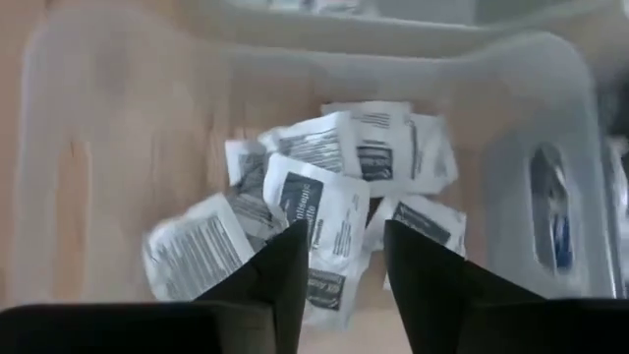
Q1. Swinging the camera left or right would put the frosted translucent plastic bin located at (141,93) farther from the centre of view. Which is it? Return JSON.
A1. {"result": "right"}

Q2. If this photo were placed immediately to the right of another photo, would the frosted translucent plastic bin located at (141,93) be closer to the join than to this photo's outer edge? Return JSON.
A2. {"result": "yes"}

